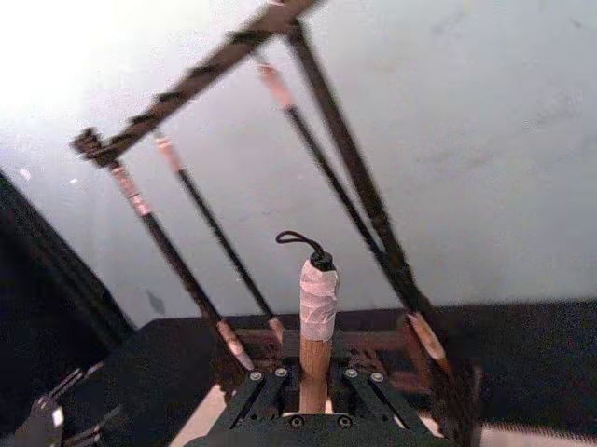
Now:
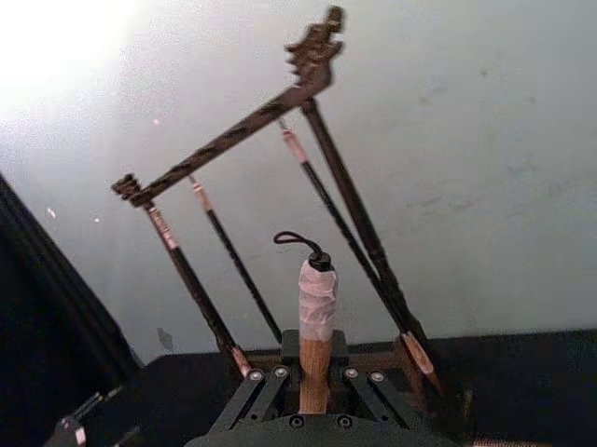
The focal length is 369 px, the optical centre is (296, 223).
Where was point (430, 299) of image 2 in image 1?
[436, 264]
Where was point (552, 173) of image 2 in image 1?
[594, 119]
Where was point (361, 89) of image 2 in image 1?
[361, 17]
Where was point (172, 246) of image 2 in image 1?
[143, 211]
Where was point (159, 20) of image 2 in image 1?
out of view
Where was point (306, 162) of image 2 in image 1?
[293, 108]
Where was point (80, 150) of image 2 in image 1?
[45, 102]
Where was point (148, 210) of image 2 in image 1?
[113, 171]
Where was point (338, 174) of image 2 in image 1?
[333, 122]
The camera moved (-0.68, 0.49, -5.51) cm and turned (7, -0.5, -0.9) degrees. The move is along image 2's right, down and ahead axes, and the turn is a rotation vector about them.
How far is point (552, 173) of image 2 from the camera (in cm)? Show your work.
Same point in image 1: (594, 119)
Lens distortion: small
Without the rotation = (594, 119) rotated by (-7, 0.5, 0.9) degrees = (593, 170)
Shift in x = 593 - 552 = 41 px
Pixels from centre = 593 - 296 = 297 px
Depth = (focal length * move right - pixels from centre * move ahead) / shift = (369 * (-0.68) - 297 * (-5.51)) / 41 = (-250.92 - (-1636.47)) / 41 = 1385.55 / 41 = 33.8 cm
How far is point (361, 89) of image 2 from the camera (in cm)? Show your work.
Same point in image 1: (361, 17)
Lens distortion: small
Without the rotation = (361, 17) rotated by (-7, 0.5, 0.9) degrees = (363, 73)
Shift in y = 73 - 89 = -16 px
Pixels from centre = 73 - 223 = -150 px
Depth = (focal length * move down - pixels from centre * move ahead) / shift = (369 * 0.49 - (-150) * (-5.51)) / (-16) = (180.81 - 826.5) / (-16) = -645.69 / (-16) = 40.4 cm
